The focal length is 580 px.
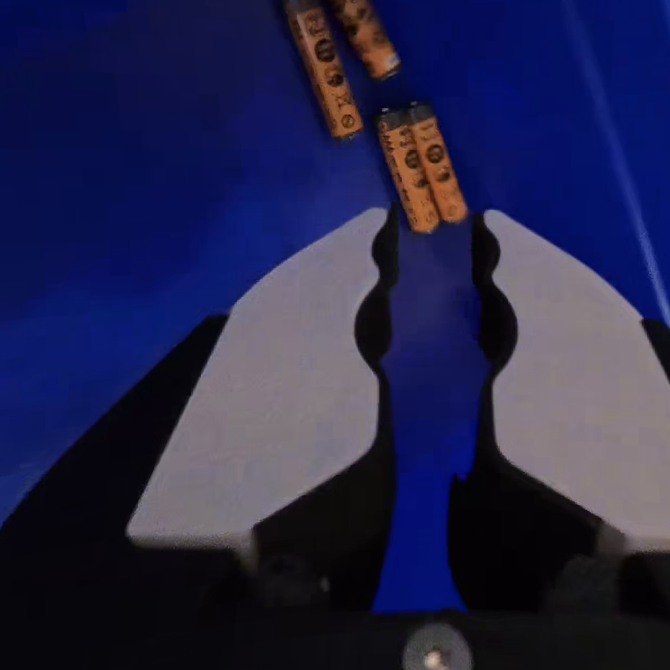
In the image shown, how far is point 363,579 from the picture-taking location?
0.204 m

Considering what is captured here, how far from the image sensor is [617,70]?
113mm

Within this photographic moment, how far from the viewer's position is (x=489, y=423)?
0.249ft

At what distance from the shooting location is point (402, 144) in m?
0.179

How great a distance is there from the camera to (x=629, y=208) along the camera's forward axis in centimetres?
13.8

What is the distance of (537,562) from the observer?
0.073m

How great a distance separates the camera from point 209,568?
2.65 inches

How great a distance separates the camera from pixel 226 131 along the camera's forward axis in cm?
17.4
